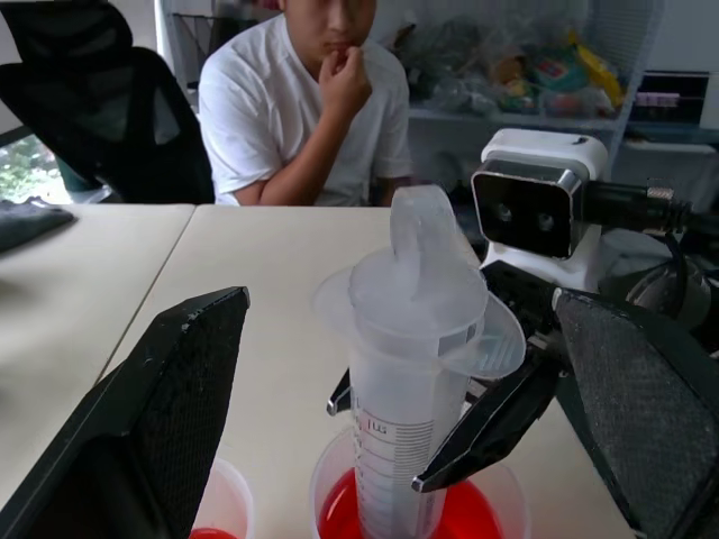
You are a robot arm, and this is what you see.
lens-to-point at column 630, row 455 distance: 73 mm.
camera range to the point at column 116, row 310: 430 mm.
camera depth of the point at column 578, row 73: 1412 mm.
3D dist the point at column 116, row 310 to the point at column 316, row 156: 484 mm.
